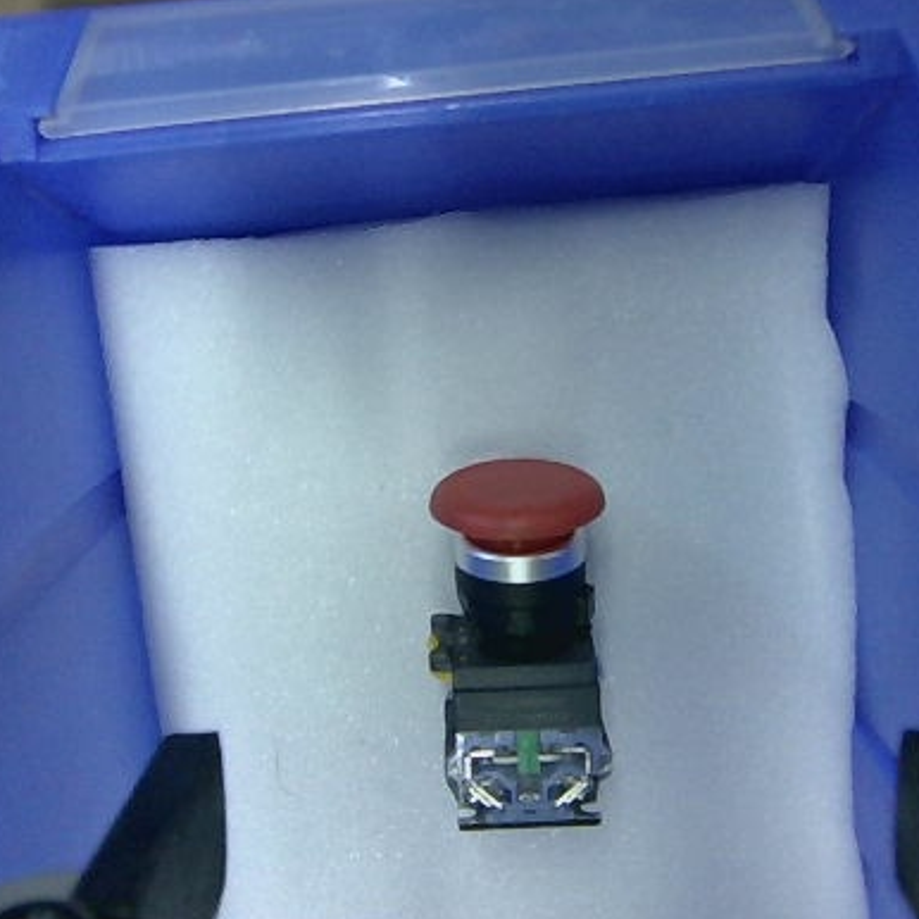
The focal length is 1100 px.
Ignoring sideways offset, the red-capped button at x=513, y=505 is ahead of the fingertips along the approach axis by 7.4 centimetres.
